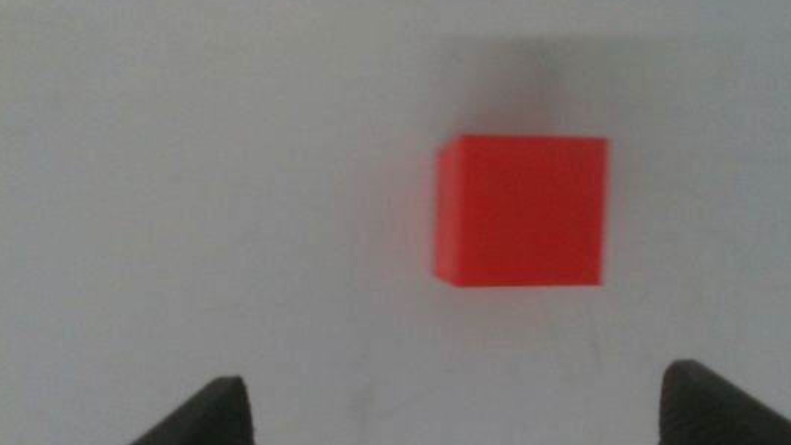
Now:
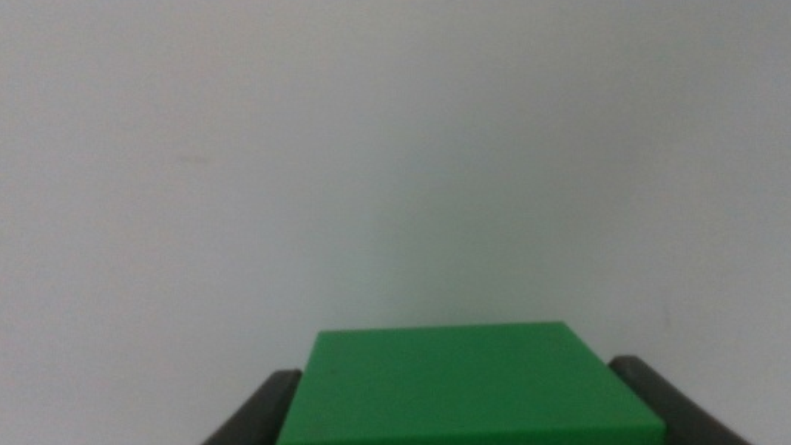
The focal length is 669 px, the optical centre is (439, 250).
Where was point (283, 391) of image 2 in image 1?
on the gripper
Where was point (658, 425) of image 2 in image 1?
on the gripper
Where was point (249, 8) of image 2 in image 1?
out of view
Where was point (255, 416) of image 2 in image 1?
on the gripper
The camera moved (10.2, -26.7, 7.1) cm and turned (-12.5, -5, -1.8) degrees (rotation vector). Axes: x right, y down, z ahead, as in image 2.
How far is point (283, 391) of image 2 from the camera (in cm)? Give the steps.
Match in image 1: it moves with the camera, so can't triangulate
Depth by eye: about 10.7 cm
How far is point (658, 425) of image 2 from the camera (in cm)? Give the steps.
Match in image 1: it moves with the camera, so can't triangulate
Depth by eye: about 9.3 cm
